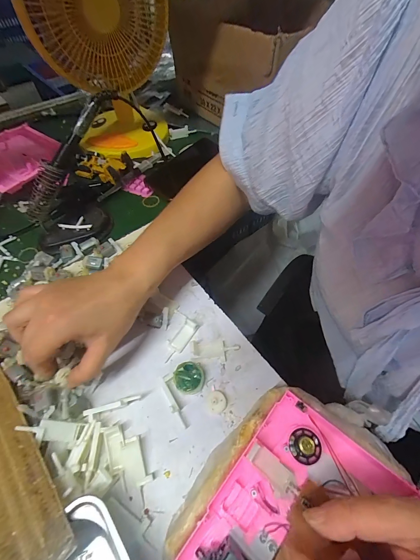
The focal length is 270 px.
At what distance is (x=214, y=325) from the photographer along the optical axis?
1.162 ft

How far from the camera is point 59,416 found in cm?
28.4

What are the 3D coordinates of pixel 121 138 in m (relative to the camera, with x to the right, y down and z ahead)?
(-0.181, -0.290, 0.561)

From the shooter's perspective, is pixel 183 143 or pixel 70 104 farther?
pixel 70 104

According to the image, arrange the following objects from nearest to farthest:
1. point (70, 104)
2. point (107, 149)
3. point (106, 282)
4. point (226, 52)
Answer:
point (106, 282), point (226, 52), point (107, 149), point (70, 104)

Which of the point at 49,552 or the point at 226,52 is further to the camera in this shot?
the point at 226,52

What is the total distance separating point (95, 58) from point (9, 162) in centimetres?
23.6

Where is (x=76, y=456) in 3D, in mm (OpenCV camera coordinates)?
(-126, 167, 259)

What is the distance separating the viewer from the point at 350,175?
224mm

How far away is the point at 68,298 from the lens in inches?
9.60

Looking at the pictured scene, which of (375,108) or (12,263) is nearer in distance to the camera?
(375,108)

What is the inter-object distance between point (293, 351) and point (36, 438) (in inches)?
14.08

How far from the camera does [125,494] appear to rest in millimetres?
261

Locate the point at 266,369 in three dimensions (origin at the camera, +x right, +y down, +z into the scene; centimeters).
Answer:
(6.6, 10.6, 32.3)

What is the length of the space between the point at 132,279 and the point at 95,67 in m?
0.414

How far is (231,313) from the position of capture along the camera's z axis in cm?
94.0

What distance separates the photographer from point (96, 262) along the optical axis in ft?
1.244

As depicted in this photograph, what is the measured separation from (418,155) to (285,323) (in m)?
0.287

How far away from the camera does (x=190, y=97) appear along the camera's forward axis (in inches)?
25.93

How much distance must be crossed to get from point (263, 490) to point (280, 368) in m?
0.230

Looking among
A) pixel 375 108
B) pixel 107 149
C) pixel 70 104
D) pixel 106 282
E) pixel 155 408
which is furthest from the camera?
pixel 70 104

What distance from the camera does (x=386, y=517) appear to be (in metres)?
0.164

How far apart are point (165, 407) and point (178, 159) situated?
0.436m
